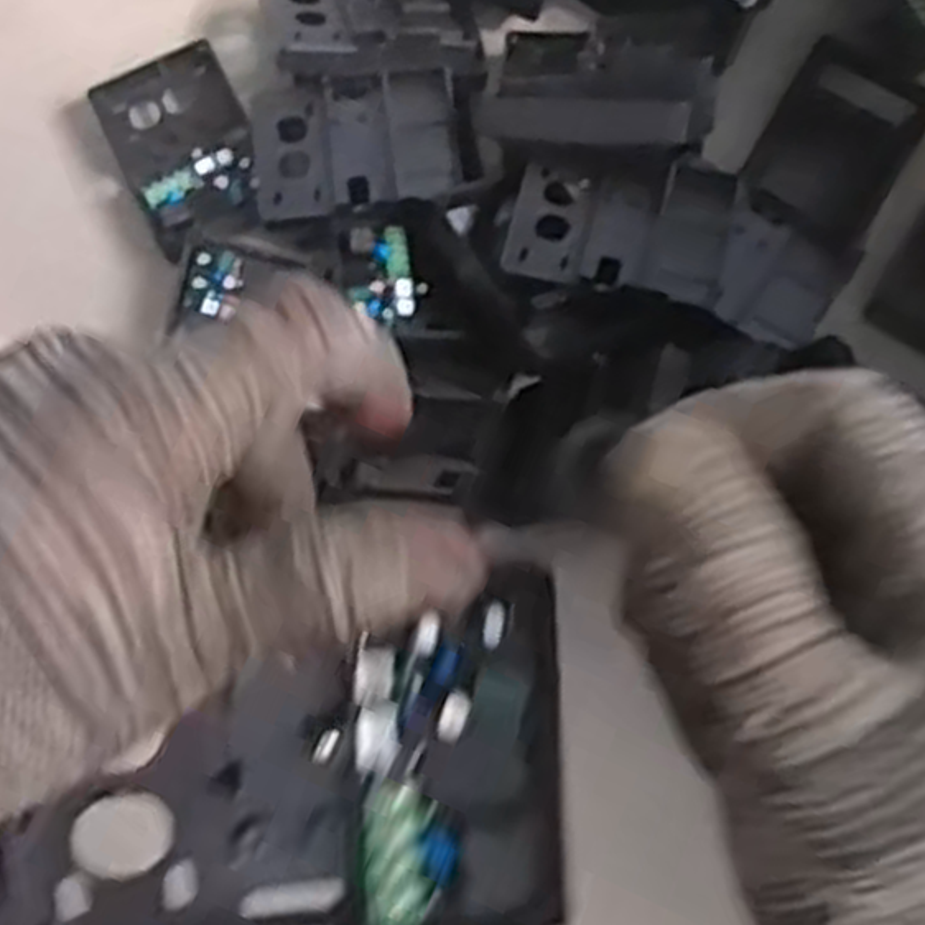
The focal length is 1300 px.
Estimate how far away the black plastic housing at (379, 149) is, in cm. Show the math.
Edge pixels: (252, 160), (474, 132)
Actual size ≈ 13.9 cm
Size in the image = √((474 - 252)² + (160 - 132)²) = 224 px
Depth = focal length · actual size / size in the image = 1300 · 13.9 / 224 = 80.7 cm
